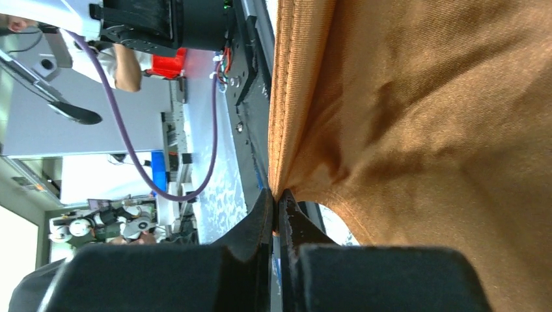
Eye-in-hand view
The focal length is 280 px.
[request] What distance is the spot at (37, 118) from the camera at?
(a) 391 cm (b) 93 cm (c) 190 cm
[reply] c
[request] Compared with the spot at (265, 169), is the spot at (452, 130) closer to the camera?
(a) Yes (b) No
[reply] a
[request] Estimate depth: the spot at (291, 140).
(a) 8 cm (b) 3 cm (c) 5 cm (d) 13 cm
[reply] d
